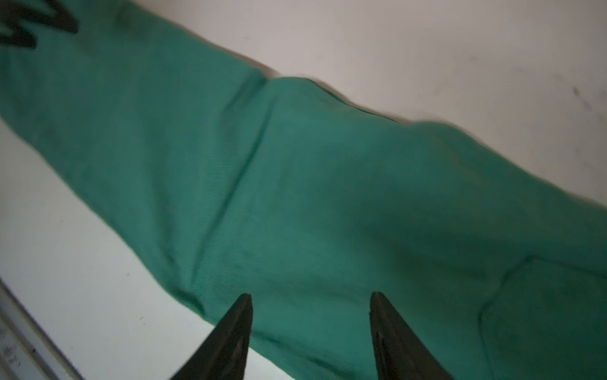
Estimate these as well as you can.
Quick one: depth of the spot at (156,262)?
Roughly 22.0 centimeters.

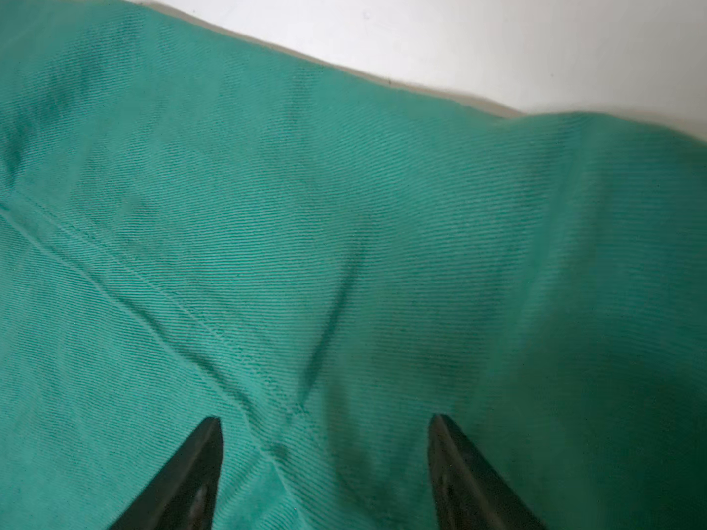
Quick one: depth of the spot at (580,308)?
Roughly 11.9 centimeters.

